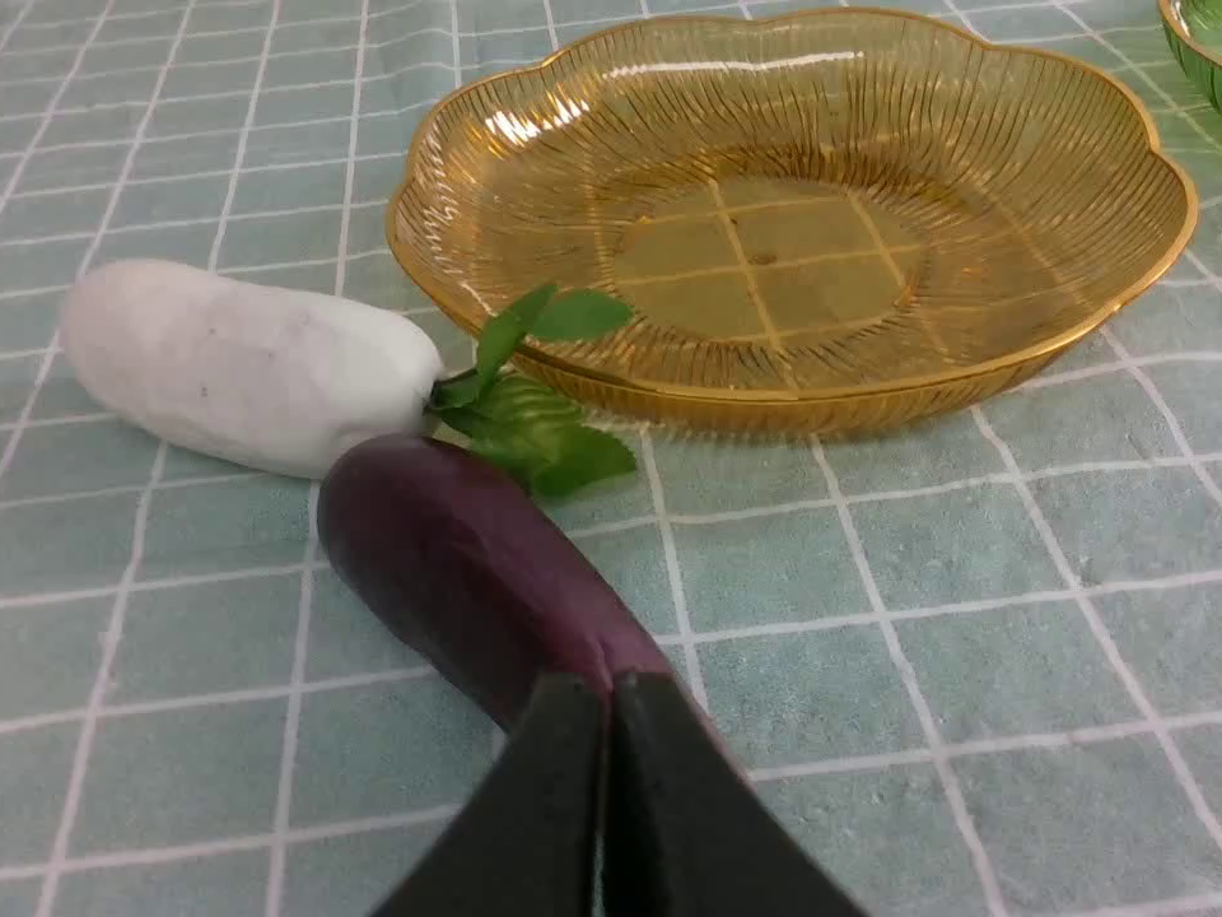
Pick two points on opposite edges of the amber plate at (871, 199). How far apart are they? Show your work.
Physical span ≈ 23.5 cm
Opposite edges: (388, 220), (1194, 220)
Span in the image = 1194 − 388 = 806 px
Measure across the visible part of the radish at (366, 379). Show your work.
Physical span ≈ 14.0 cm
Opposite edges: (69, 360), (553, 391)
Span in the image = √((553 − 69)² + (391 − 360)²) = 485 px
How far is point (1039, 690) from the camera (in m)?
0.26
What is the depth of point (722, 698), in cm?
26.5
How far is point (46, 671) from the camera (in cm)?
28.8
